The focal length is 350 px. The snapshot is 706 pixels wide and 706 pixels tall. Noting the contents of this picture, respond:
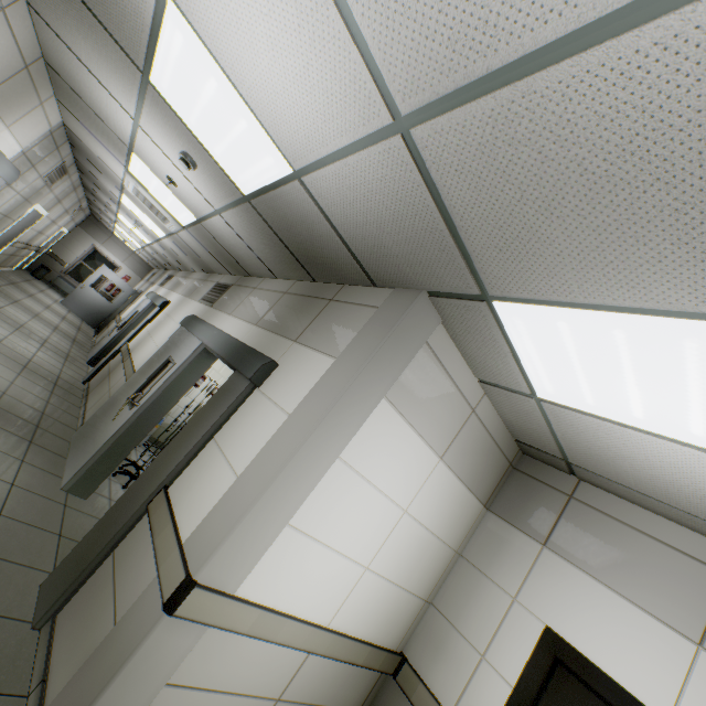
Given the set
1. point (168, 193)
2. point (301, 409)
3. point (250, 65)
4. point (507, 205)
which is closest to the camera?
point (507, 205)

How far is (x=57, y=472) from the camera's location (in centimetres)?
401

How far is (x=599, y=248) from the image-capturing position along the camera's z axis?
4.33 ft

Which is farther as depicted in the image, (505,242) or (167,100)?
(167,100)

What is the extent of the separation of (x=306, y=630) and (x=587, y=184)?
9.52ft

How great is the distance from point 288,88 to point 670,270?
179cm

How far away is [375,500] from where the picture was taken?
8.38ft

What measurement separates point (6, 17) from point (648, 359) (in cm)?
506

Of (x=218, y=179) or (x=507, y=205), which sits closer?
(x=507, y=205)

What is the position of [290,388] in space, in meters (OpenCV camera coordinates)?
(-0.45, 0.26, 2.57)

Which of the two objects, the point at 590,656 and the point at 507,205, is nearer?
the point at 507,205

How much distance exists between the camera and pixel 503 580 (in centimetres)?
305

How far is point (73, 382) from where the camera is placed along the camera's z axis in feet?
22.5

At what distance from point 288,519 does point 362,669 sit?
1.80 meters

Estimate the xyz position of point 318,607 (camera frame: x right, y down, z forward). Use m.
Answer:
(-0.24, 1.76, 2.45)

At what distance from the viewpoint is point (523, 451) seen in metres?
3.59

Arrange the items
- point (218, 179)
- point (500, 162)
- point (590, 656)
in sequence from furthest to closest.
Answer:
point (218, 179)
point (590, 656)
point (500, 162)

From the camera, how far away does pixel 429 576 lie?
10.3 feet

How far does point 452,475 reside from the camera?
9.96 ft

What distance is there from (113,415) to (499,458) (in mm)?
4556

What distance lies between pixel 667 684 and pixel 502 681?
1.03 metres

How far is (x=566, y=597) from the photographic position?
275 centimetres

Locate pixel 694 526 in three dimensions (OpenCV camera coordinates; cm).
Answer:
(244, 124, 253)
